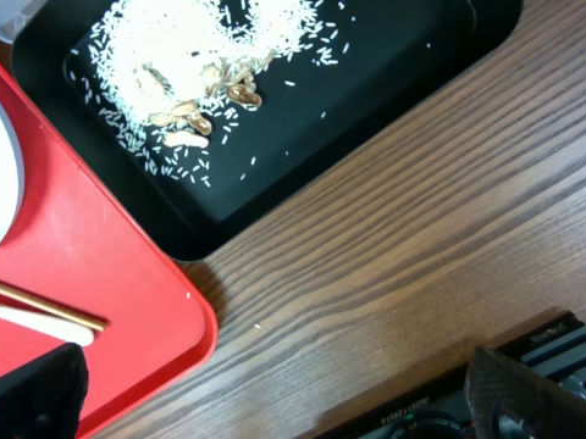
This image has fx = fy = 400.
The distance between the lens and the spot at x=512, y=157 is 0.284 m.
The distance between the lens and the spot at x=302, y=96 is 0.277 m.
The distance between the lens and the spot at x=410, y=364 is 0.344 m.
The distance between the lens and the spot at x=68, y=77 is 0.283 m.
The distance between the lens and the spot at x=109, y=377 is 0.367 m.
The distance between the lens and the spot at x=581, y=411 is 0.065 m.
